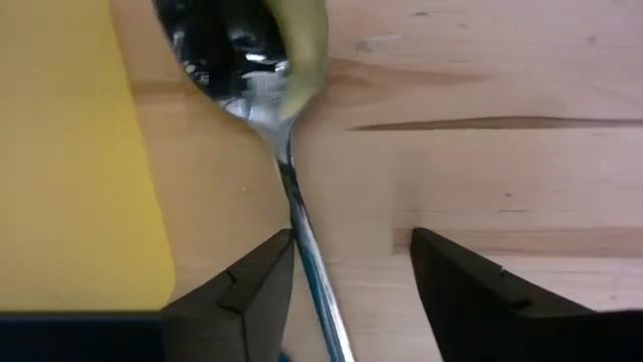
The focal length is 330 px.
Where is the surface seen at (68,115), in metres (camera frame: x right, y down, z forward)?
(-0.080, -0.022, 0.101)

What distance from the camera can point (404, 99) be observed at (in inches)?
3.53

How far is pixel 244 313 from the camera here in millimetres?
60

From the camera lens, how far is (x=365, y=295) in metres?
0.117

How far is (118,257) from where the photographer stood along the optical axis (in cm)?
12.1

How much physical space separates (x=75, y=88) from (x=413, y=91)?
0.100 metres

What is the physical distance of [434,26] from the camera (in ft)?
0.269

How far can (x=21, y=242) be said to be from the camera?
0.123m

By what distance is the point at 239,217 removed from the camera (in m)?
0.108

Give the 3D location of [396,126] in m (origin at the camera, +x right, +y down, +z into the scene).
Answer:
(0.020, -0.016, 0.093)

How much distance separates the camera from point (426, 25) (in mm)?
82

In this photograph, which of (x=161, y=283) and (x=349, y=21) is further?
(x=161, y=283)

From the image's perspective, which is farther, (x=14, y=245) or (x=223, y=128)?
(x=14, y=245)

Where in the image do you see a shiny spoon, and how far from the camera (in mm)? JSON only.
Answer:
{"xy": [286, 176], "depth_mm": 98}

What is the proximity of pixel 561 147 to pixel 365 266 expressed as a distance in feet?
0.226

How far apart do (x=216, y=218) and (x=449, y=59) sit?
0.281 feet

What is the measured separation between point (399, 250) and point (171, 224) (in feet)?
0.257
